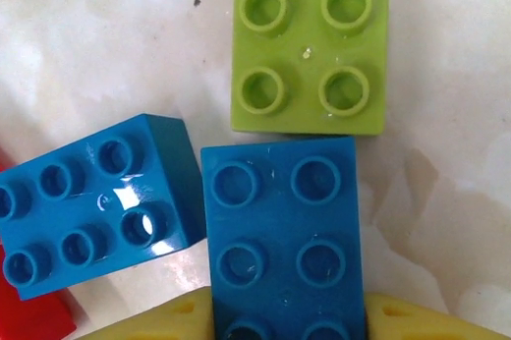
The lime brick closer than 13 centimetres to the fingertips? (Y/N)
Y

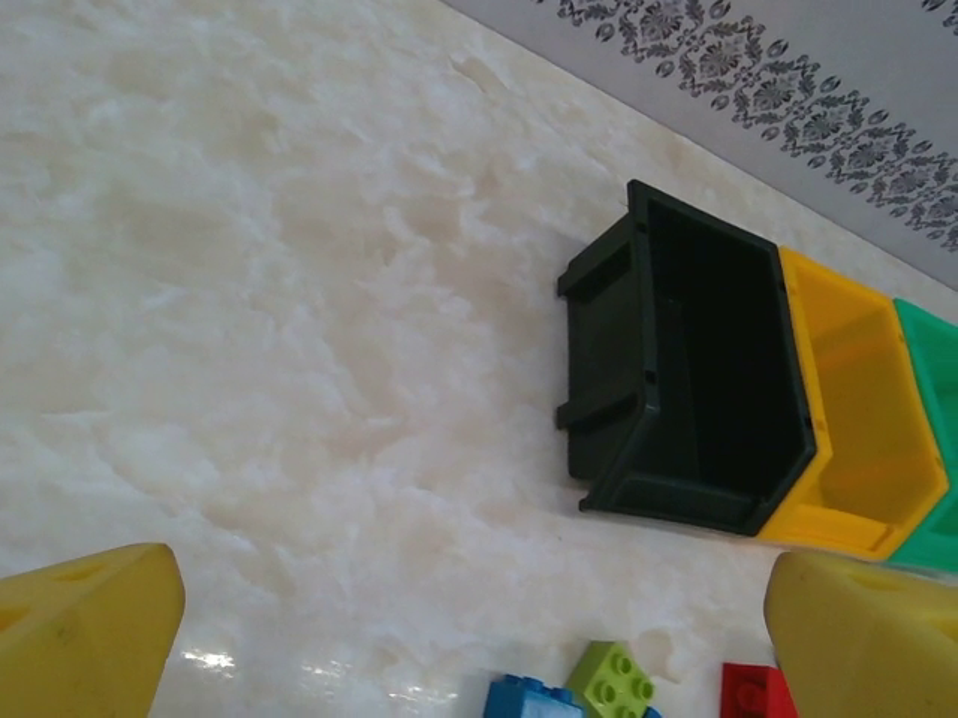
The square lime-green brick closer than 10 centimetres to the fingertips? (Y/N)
N

